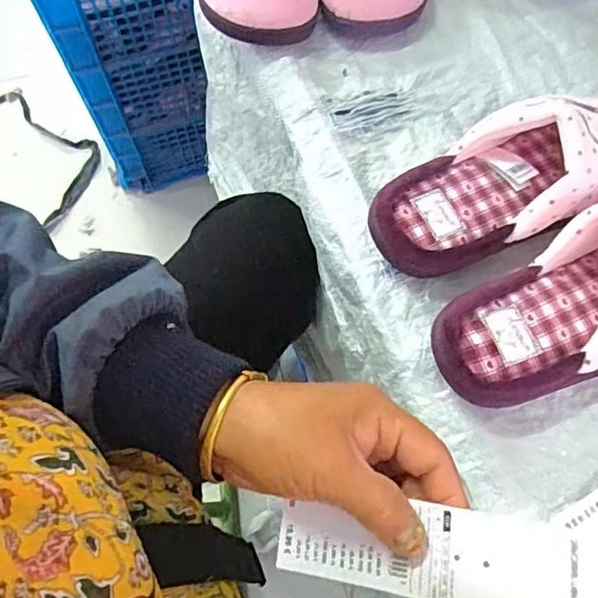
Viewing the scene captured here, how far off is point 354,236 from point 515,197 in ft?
0.379

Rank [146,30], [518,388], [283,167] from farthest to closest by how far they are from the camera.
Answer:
[146,30] > [283,167] > [518,388]

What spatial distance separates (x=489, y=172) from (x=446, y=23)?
0.185 metres

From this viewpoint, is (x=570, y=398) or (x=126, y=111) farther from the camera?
(x=126, y=111)

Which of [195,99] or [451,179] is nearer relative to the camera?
[451,179]

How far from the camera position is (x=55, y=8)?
69.1cm

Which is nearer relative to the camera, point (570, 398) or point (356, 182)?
point (570, 398)

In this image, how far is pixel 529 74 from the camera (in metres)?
0.472

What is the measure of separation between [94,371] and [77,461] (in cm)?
5.8

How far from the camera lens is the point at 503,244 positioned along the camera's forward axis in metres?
0.381

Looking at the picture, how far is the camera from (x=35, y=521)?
0.209 metres

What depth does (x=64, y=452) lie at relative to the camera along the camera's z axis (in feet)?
0.785

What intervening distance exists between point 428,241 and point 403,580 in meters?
0.198

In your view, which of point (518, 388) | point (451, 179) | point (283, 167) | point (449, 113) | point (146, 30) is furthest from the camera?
point (146, 30)

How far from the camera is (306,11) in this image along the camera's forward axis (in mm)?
456

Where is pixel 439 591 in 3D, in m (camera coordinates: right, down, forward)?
(0.067, 0.138, 0.274)

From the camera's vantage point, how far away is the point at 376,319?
38.3cm

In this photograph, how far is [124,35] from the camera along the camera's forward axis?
0.759 metres

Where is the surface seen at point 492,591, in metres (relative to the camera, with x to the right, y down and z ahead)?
(0.089, 0.135, 0.267)

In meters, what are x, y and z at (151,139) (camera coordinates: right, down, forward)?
(-0.257, -0.278, 0.956)

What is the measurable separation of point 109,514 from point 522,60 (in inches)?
18.53

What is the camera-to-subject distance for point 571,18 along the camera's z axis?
49.7cm

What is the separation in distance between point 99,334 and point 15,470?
0.298 ft
